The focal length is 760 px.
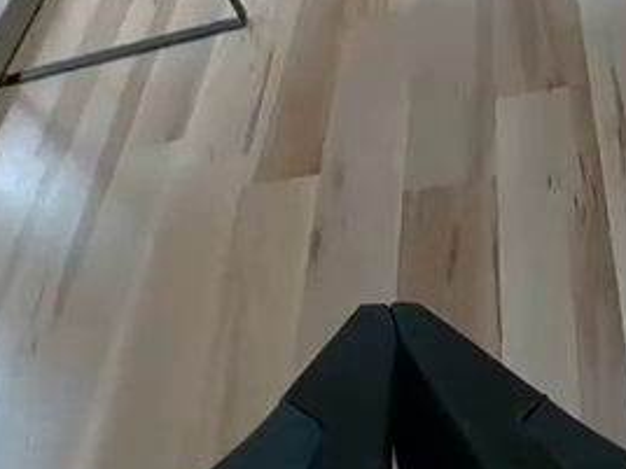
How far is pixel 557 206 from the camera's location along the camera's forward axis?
31.4 cm

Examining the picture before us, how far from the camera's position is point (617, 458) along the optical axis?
6.3cm

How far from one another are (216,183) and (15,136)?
0.610 ft

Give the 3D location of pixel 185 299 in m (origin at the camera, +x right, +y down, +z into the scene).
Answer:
(-0.060, 0.031, 0.363)

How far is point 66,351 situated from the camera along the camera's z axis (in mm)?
372

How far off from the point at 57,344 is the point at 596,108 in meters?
0.280

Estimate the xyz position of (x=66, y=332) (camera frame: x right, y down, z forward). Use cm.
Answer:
(-12.2, 4.8, 38.0)

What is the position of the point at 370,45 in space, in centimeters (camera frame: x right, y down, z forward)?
(3.2, -10.7, 42.4)

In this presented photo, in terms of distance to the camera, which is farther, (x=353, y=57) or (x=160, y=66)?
(x=160, y=66)

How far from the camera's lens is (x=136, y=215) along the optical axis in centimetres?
41.3

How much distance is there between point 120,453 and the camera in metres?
0.325

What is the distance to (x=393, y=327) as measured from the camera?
9.6cm

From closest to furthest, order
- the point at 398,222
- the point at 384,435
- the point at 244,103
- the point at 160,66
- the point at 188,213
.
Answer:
the point at 384,435, the point at 398,222, the point at 188,213, the point at 244,103, the point at 160,66

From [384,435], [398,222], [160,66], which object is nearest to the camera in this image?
[384,435]

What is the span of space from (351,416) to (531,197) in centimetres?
26.9

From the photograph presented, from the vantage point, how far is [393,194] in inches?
13.86

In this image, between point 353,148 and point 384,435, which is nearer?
point 384,435

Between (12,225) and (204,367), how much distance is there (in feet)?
0.609

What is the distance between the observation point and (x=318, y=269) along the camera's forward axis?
0.344 meters

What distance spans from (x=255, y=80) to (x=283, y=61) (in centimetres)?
2.0

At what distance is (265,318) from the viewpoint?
1.112ft

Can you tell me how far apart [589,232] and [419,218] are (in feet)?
0.242

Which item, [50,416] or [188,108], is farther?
[188,108]
